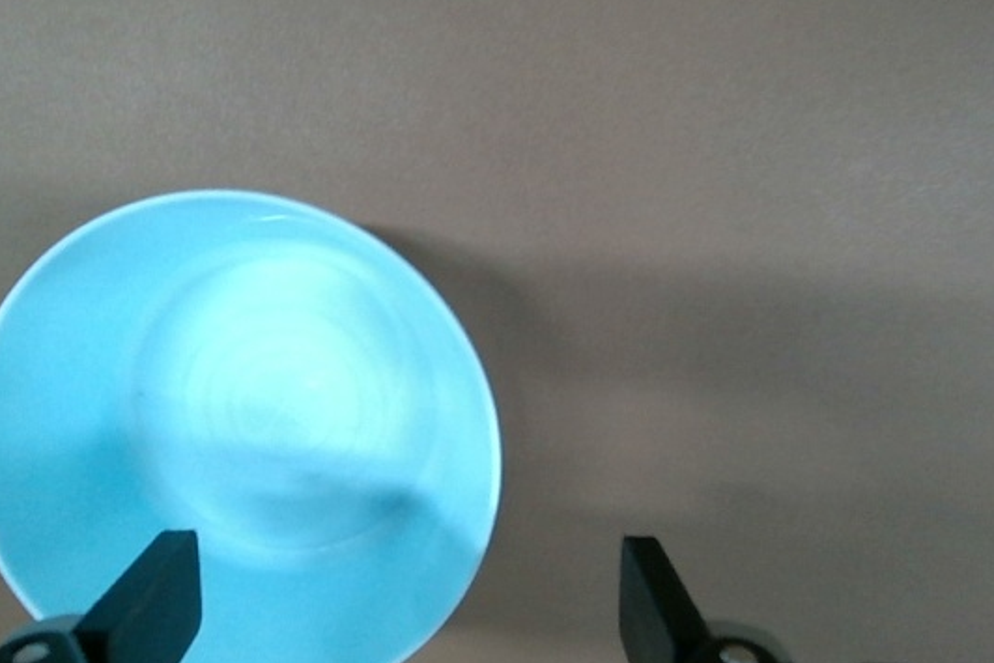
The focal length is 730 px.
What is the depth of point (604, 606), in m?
0.20
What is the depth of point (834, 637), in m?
0.20
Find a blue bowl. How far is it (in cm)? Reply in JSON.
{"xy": [225, 365], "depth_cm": 19.4}
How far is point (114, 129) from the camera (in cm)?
19.1
